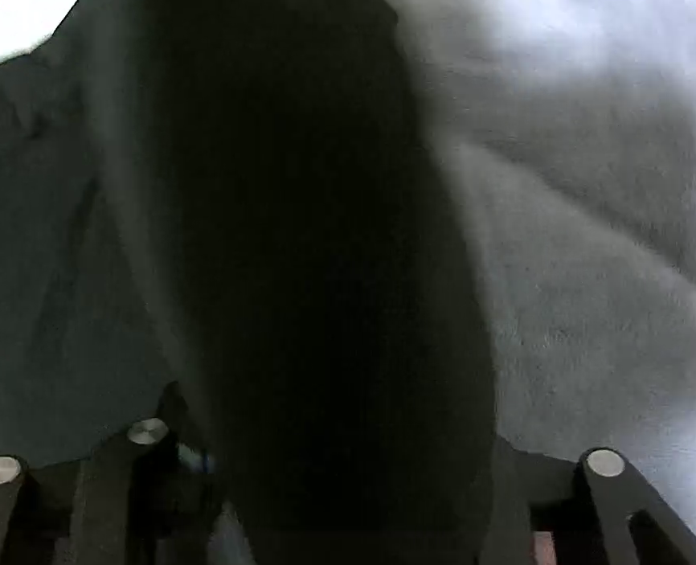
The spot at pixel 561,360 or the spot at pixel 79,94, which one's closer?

the spot at pixel 561,360

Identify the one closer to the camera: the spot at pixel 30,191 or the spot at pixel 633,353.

the spot at pixel 633,353

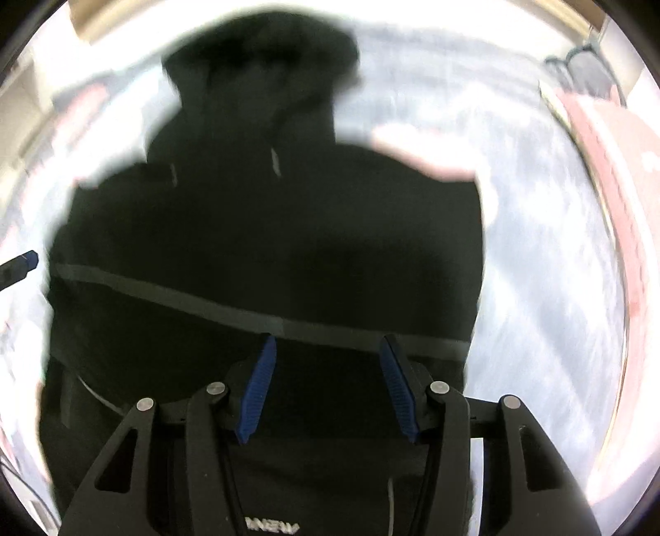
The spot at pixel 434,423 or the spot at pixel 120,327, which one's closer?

the spot at pixel 434,423

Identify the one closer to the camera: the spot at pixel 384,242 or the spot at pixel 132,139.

the spot at pixel 384,242

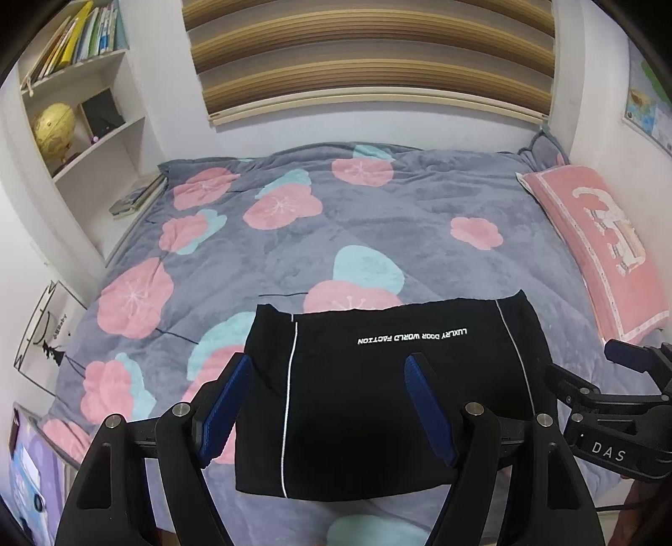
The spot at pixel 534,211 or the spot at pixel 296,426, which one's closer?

the spot at pixel 296,426

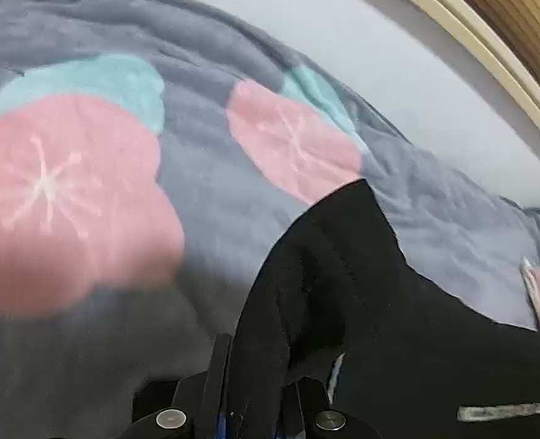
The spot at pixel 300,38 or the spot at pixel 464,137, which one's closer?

the spot at pixel 300,38

